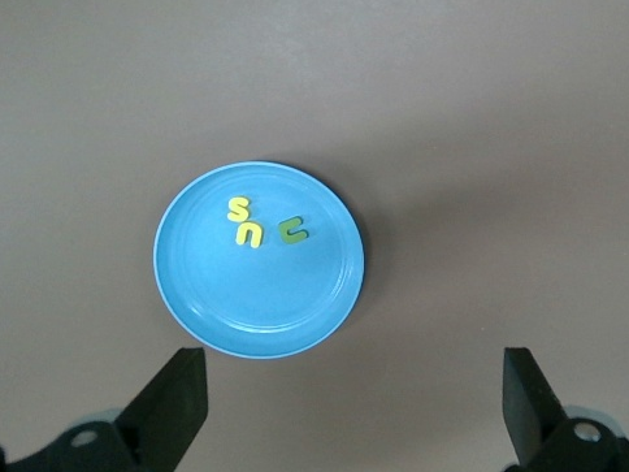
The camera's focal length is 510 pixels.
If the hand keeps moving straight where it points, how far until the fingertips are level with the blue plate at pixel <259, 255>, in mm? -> About 327 mm.
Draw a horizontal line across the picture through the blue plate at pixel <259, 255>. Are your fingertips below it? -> Yes.
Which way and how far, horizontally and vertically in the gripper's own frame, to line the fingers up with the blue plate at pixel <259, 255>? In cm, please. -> Move the gripper 11.8 cm left and 5.4 cm down.
